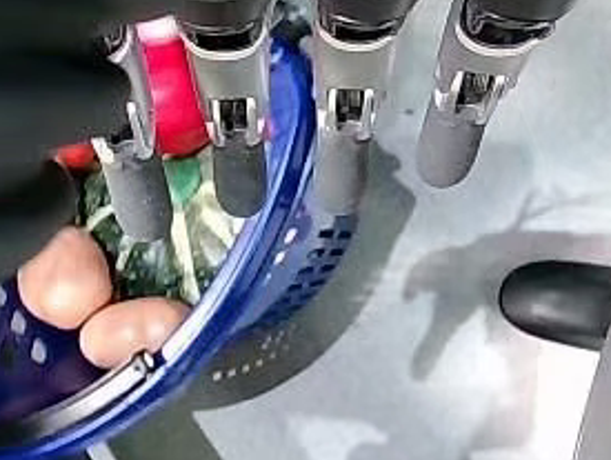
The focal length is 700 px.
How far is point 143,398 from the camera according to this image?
35.2cm

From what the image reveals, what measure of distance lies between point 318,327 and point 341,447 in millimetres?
128

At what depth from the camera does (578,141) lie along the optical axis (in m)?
0.68

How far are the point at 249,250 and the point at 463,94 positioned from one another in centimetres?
18.3

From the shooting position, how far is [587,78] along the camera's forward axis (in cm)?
68.0

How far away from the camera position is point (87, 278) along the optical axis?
0.53m

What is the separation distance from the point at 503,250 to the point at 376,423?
0.21 meters

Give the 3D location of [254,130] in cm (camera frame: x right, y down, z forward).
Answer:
(-1.3, -2.4, 18.3)

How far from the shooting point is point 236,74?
163 mm

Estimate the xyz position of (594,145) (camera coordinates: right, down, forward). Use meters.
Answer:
(0.254, -0.070, 0.671)

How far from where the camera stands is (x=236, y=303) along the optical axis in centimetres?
33.7

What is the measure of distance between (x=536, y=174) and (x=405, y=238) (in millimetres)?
130

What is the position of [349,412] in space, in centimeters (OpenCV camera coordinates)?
(4.6, 18.7, 71.2)

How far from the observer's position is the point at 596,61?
26.80 inches

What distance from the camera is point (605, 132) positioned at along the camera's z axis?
26.37 inches

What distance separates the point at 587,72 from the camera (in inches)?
26.82

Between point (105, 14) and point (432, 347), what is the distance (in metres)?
0.66
